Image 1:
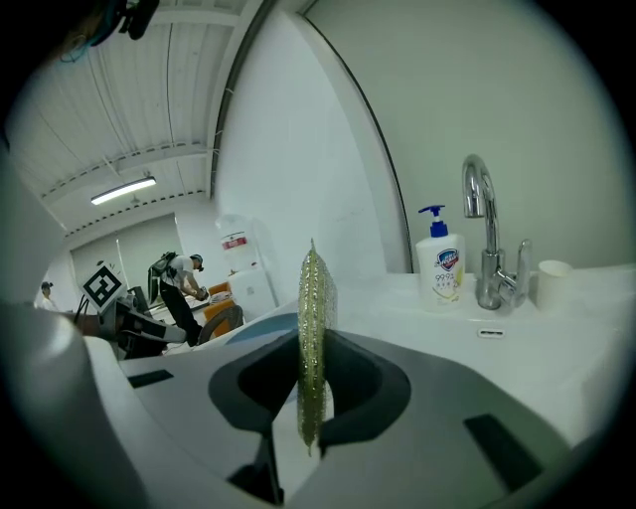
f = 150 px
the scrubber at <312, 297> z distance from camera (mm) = 98
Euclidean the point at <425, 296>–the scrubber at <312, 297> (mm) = 274
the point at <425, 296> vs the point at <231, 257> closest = point at <425, 296>
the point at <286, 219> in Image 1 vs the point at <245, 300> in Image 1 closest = point at <286, 219> in Image 1
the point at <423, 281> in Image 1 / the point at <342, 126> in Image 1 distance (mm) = 475
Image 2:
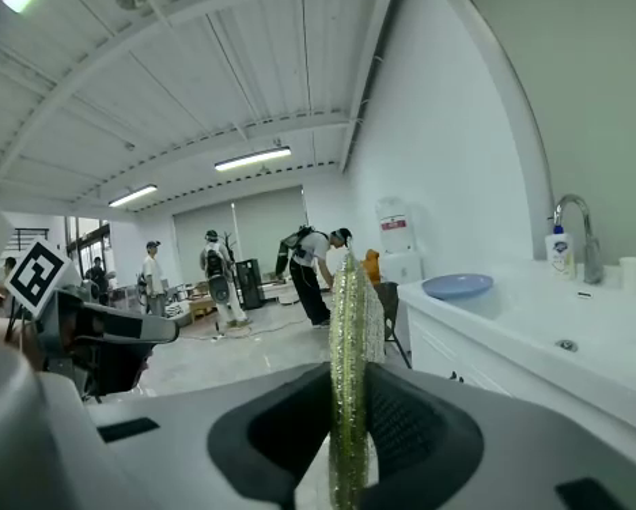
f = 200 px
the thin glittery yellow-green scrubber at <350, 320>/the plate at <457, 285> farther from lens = plate
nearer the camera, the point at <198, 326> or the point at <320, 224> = point at <198, 326>
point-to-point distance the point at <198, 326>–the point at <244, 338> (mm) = 1371
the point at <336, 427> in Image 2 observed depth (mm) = 85
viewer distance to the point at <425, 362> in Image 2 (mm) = 654
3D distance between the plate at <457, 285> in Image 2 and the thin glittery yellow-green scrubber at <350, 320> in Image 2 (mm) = 750
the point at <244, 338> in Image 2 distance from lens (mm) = 2620
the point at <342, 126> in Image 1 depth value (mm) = 374
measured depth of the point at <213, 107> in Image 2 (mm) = 2095
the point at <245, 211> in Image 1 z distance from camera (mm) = 1280
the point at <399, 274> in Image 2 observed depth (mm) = 1521
